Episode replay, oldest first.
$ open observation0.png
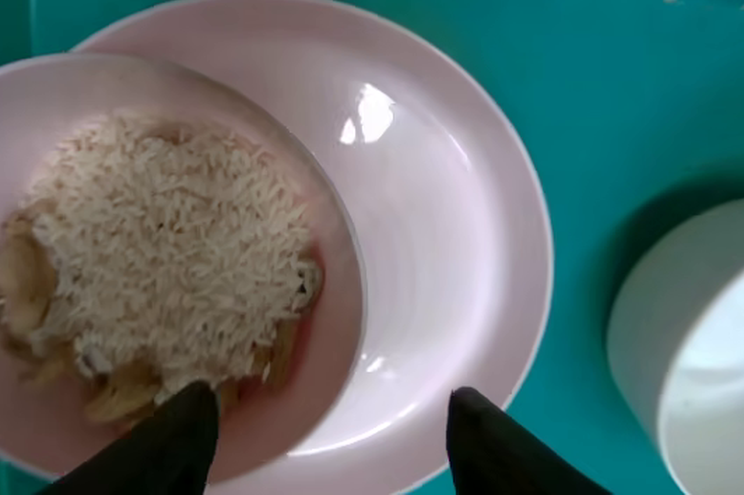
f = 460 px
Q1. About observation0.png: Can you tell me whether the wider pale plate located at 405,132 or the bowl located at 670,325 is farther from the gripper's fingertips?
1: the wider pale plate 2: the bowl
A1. 2

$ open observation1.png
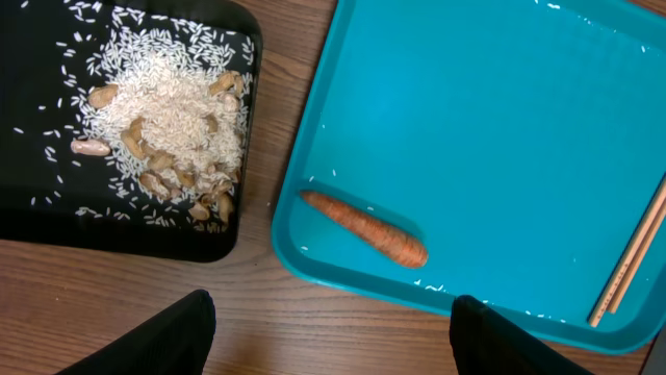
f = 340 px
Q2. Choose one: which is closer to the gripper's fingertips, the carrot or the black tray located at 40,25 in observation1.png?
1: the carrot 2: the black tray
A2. 1

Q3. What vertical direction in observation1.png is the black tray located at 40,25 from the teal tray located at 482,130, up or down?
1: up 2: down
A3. 1

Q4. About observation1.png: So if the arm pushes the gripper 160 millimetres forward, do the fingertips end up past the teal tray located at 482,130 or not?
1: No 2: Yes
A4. 1

